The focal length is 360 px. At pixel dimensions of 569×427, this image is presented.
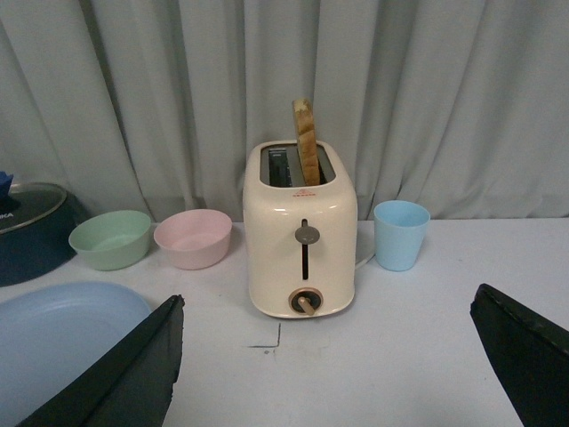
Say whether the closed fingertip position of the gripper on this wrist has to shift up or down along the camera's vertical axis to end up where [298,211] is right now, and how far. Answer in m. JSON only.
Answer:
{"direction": "up", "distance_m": 0.029}

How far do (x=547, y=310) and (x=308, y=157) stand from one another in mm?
358

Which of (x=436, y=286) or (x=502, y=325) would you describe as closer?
(x=502, y=325)

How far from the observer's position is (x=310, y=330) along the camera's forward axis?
0.416 meters

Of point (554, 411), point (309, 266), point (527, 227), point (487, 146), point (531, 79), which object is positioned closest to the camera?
point (554, 411)

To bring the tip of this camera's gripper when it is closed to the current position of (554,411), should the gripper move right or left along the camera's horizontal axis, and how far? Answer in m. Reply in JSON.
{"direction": "right", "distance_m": 0.047}

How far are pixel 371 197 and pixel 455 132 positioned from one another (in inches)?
6.37

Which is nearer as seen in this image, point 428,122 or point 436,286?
point 436,286

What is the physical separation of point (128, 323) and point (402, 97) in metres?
0.462

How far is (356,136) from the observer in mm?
519

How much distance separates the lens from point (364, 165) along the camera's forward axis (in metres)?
0.565

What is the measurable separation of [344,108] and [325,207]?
0.670ft

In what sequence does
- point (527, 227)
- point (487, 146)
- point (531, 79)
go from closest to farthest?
point (531, 79), point (487, 146), point (527, 227)

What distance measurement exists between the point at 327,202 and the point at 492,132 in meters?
0.341

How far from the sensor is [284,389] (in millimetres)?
350

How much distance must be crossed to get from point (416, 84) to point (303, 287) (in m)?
0.318

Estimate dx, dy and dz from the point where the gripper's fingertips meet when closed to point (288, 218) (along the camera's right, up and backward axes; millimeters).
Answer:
(-4, 22, -260)

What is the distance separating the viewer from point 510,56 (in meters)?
0.474

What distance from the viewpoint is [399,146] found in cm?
53.7

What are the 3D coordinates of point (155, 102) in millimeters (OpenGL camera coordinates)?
(-188, 167, -510)

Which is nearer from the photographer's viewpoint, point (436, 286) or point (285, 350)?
point (285, 350)

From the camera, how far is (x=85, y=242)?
55.2 centimetres

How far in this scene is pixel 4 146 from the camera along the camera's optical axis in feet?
1.793

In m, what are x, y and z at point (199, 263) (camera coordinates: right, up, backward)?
(-0.124, -0.067, -0.514)

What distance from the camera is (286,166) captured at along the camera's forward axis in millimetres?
473

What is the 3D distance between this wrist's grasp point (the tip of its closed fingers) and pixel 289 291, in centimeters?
30.0

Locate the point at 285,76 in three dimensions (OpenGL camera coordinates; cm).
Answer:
(0.1, 19.7, -49.4)
